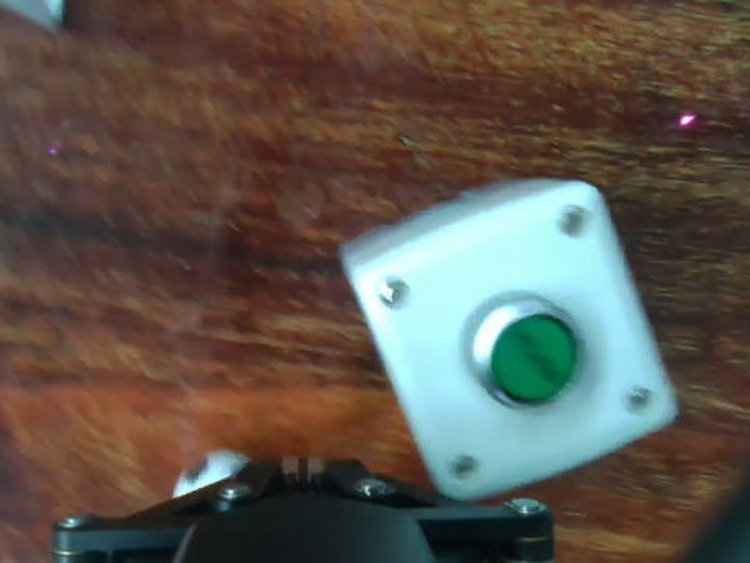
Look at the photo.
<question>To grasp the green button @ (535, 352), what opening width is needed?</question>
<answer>Close to 2.1 cm.</answer>
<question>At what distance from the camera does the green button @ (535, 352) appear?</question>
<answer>Its depth is about 18.2 cm.</answer>
